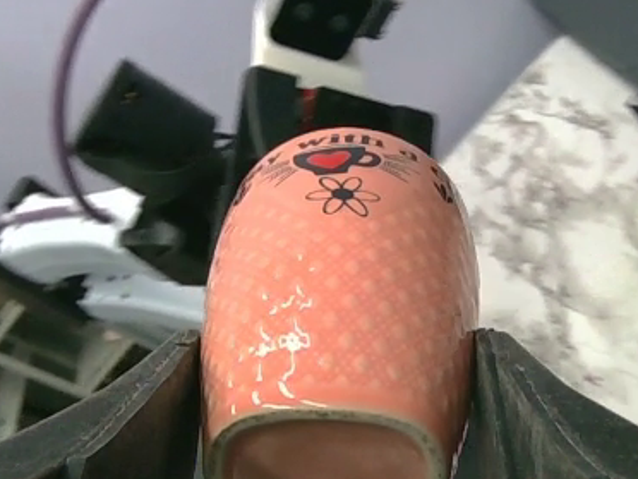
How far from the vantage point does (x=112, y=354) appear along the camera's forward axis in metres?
2.92

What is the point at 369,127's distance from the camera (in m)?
0.31

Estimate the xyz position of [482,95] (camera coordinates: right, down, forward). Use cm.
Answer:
(20.3, -17.8, 82.2)

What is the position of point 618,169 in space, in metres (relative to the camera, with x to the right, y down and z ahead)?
(0.263, -0.062, 0.571)

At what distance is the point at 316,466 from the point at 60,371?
307.2 cm

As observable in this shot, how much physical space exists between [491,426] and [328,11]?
228mm

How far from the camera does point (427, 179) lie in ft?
0.50

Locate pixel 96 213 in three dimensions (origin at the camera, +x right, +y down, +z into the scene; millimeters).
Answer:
(-155, -18, 487)

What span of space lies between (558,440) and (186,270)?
1.191 ft

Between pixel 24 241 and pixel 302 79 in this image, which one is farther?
pixel 24 241

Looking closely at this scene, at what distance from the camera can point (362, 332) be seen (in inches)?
4.69

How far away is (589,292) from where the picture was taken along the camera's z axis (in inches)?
20.90

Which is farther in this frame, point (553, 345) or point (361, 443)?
point (553, 345)

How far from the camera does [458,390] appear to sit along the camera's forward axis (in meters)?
0.13

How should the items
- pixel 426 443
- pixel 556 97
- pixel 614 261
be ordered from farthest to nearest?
pixel 556 97 > pixel 614 261 > pixel 426 443

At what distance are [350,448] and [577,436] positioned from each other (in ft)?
0.16

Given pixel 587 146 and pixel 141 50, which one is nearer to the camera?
pixel 587 146

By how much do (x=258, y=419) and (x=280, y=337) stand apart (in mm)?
15

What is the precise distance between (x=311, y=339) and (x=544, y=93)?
0.66 metres

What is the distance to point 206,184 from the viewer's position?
0.37 metres

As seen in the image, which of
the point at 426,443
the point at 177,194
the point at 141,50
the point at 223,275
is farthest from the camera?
the point at 141,50

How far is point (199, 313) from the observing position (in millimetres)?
582

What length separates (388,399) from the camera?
11.4 cm
